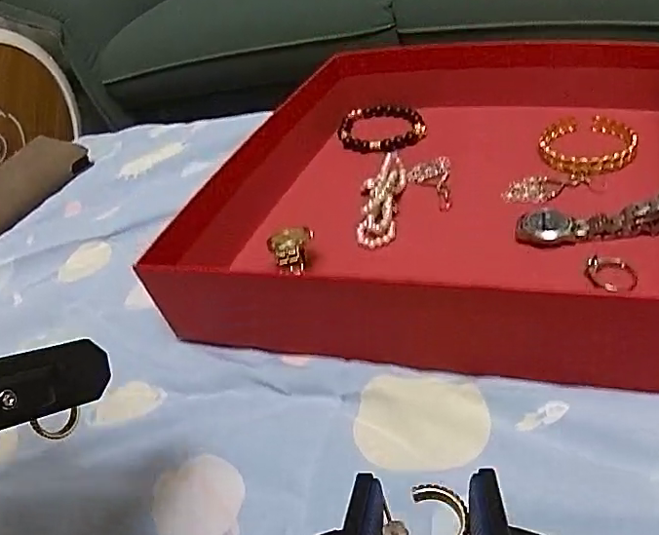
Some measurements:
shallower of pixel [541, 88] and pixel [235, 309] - pixel [235, 309]
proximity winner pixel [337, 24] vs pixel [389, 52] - pixel [389, 52]
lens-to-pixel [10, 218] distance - 50.7cm
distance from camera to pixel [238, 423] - 24.2cm
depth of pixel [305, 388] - 24.5cm
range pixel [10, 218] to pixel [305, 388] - 40.5cm
